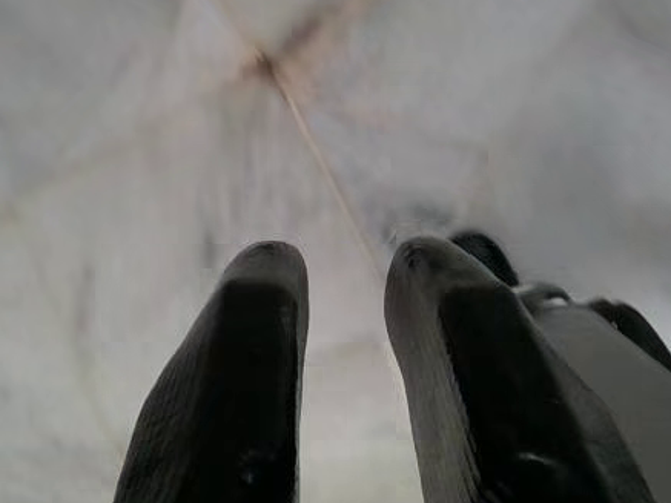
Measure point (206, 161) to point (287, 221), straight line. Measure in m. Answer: 0.117 meters
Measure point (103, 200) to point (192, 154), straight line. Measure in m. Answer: 0.129 meters
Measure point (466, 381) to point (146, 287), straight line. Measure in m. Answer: 0.707 meters
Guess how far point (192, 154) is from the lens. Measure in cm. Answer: 70.7 centimeters
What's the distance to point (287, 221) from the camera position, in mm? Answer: 691 millimeters
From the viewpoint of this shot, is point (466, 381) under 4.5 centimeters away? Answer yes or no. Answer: no
